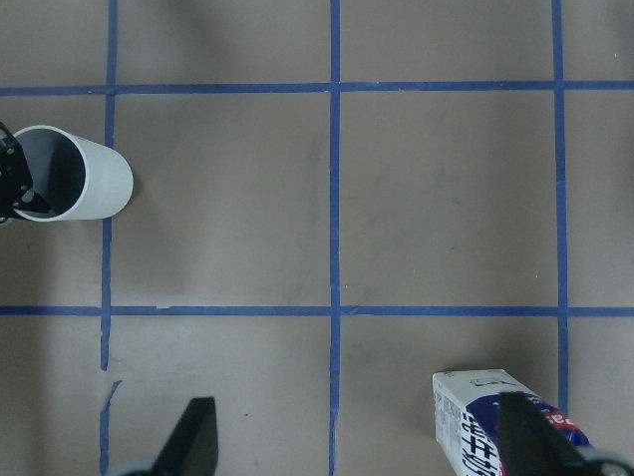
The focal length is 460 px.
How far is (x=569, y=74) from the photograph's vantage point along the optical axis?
1.590 ft

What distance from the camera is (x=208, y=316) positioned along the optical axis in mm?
494

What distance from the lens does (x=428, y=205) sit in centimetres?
48.8

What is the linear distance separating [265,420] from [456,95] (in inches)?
15.78

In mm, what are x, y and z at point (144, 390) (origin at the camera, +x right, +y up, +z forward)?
(-185, -163, 496)

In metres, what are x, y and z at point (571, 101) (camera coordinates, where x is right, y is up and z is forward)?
(0.271, 0.146, 0.484)

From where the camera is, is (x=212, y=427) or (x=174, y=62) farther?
(x=174, y=62)

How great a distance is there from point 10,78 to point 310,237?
372 millimetres

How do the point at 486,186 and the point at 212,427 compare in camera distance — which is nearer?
the point at 212,427

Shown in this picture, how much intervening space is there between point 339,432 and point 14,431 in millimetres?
350

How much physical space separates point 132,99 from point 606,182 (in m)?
0.52

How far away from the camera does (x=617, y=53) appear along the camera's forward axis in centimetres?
48.3

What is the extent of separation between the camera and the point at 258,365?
1.614 feet

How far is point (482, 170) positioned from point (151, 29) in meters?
0.39

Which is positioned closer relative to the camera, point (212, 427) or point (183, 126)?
point (212, 427)

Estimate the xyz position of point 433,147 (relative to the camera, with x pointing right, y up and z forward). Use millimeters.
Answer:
(124, 97, 489)

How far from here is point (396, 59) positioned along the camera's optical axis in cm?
49.1

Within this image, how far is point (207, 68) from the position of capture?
1.633 feet

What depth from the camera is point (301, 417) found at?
1.606ft

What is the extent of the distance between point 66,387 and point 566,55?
643 mm

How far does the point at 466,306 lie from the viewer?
48.6 cm
